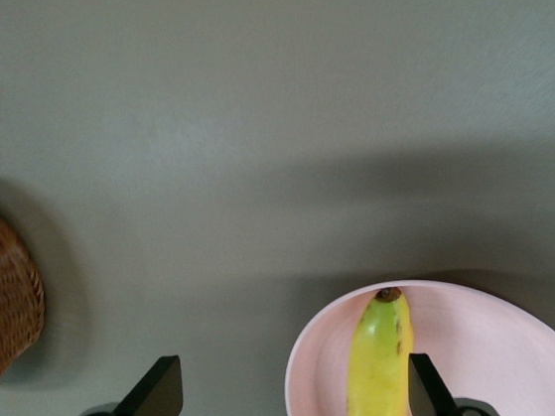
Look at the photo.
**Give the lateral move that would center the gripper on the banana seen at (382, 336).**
1.8 in right, roughly.

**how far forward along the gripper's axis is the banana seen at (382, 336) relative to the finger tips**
The banana seen at (382, 336) is 1.9 in ahead.

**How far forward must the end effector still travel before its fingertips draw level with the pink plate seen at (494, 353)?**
Approximately 2.3 in.

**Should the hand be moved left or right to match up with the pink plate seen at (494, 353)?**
Confirmed: right.

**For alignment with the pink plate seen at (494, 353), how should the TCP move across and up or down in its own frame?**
Move the gripper 4.5 in right and 1.0 in down.

